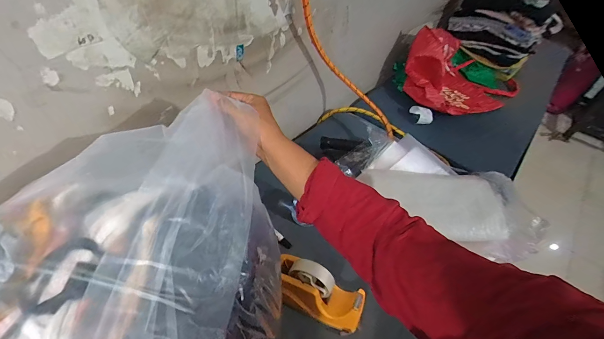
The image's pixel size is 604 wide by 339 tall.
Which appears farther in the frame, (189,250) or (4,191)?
(4,191)

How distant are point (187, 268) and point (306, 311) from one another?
0.360 metres

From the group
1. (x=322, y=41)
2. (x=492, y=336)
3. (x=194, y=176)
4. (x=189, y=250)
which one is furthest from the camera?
(x=322, y=41)

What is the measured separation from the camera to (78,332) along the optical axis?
0.259 m

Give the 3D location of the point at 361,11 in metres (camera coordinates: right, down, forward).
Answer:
(0.175, -0.468, 0.886)

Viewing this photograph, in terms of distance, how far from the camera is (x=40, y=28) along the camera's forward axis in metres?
0.341

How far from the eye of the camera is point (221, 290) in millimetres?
300

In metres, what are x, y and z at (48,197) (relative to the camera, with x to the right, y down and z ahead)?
(-0.283, 0.032, 0.334)

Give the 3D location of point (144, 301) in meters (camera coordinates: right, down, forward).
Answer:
(-0.144, 0.121, 0.273)

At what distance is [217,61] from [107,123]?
0.215m

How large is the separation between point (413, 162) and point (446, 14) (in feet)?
3.432

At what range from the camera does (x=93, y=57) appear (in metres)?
0.396

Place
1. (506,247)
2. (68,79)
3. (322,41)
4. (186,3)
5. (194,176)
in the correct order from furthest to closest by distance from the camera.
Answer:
(322,41)
(506,247)
(186,3)
(68,79)
(194,176)

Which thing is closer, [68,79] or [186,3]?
[68,79]

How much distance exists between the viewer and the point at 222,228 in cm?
32.5

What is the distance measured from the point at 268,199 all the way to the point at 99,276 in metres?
0.444

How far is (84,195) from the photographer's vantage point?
0.337 metres

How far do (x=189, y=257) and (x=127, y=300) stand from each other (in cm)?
6.2

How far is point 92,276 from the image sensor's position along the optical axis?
283 millimetres

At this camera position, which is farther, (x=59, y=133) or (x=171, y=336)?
(x=59, y=133)

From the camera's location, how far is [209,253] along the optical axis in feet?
1.018

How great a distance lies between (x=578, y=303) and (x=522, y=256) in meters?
0.593

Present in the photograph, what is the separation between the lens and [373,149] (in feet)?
2.632
